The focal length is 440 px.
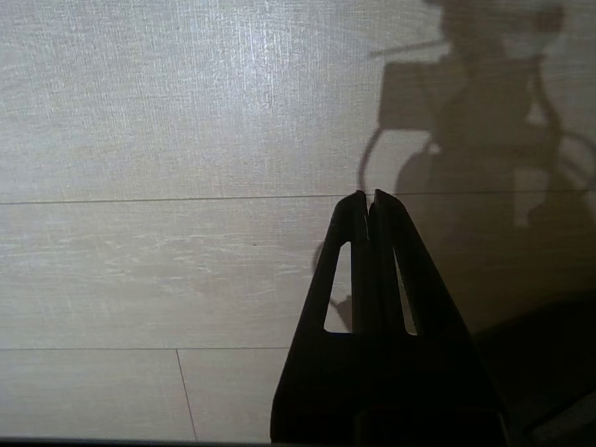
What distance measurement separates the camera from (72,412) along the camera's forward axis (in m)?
0.616

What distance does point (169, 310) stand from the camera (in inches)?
20.67

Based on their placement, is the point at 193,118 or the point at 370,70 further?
the point at 193,118

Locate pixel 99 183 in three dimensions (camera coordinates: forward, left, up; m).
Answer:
(0.465, 0.204, 0.041)

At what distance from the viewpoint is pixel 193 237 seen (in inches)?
18.89

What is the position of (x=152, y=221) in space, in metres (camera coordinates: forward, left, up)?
(0.477, 0.154, 0.002)

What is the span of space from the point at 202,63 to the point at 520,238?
1.190ft

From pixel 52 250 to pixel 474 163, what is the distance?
46.4 cm

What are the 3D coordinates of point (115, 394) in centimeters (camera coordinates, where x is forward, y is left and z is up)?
(59.3, 23.9, -22.6)

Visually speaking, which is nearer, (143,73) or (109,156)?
(143,73)

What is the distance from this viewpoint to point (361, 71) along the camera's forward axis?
1.293ft

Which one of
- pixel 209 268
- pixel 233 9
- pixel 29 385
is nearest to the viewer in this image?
pixel 233 9

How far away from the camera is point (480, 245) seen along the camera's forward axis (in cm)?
45.2

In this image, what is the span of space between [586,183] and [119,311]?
1.747ft

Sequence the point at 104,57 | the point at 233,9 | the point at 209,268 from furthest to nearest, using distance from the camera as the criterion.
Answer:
the point at 209,268, the point at 104,57, the point at 233,9

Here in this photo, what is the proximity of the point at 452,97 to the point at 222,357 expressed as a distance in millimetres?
399

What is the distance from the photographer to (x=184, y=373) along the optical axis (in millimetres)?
566

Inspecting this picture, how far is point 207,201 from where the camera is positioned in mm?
460

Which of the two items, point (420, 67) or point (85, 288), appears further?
point (85, 288)

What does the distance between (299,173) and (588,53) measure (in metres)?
0.285

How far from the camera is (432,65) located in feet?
1.264

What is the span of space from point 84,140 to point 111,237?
0.350 feet

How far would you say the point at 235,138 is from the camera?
16.92 inches
